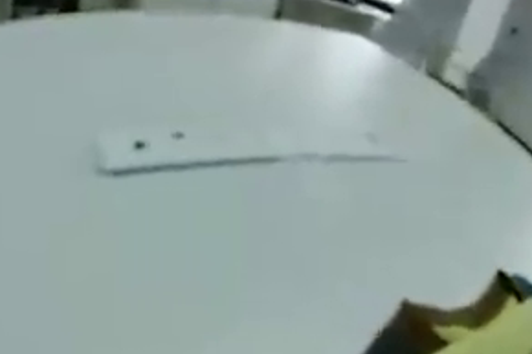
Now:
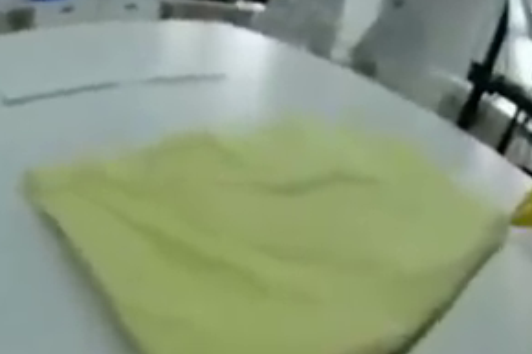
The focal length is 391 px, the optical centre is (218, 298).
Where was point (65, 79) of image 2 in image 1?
[197, 129]
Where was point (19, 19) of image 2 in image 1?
out of view
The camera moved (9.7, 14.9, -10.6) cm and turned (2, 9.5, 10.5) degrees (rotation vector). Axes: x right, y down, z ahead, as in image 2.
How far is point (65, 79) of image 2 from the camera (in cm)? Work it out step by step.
Match in image 1: (197, 129)
Lens distortion: too large to triangulate
Depth ≈ 38.7 cm
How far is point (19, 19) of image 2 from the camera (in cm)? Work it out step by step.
Match in image 1: out of view, so can't triangulate
Depth ≈ 173.8 cm
